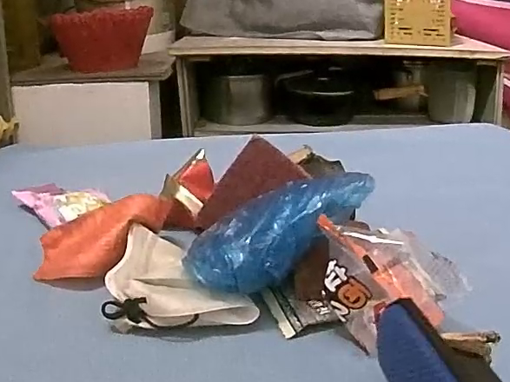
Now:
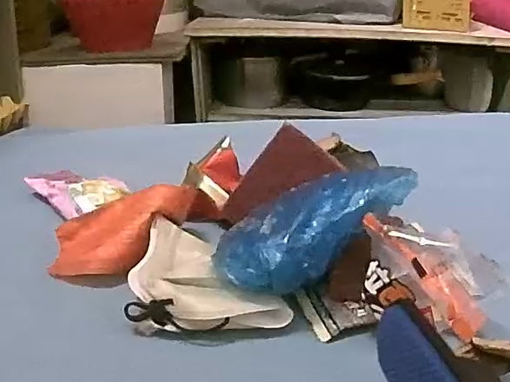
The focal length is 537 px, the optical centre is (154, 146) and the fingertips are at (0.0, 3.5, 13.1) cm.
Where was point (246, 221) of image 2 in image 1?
[215, 227]
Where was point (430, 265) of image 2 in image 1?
[382, 262]
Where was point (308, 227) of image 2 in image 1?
[270, 229]
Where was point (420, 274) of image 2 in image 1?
[372, 270]
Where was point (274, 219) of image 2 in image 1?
[238, 223]
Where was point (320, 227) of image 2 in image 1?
[280, 229]
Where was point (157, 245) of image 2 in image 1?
[133, 250]
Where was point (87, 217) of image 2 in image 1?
[69, 225]
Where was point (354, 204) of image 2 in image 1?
[312, 207]
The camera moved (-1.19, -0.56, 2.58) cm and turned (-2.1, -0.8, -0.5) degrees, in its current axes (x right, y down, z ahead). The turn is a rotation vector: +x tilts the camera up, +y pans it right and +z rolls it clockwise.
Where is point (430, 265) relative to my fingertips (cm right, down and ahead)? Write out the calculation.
Same point in image 1: (382, 262)
Lens distortion: too large to triangulate
Depth ≈ 22.5 cm
Right of the camera ≈ 13.1 cm
Down from the camera ≈ 5.6 cm
Offset = (right, down, depth) − fingertips = (13.1, 5.6, 22.5) − (0.0, 3.5, 13.1) = (13.1, 2.1, 9.4) cm
Is that point where the fingertips would close? no
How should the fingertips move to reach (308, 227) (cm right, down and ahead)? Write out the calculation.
Same point in image 1: (270, 229)
Lens distortion: too large to triangulate
Depth ≈ 28.0 cm
Right of the camera ≈ 8.4 cm
Down from the camera ≈ 4.3 cm
Offset = (right, down, depth) − fingertips = (8.4, 4.3, 28.0) − (0.0, 3.5, 13.1) = (8.4, 0.8, 14.9) cm
Is that point where the fingertips would close? no
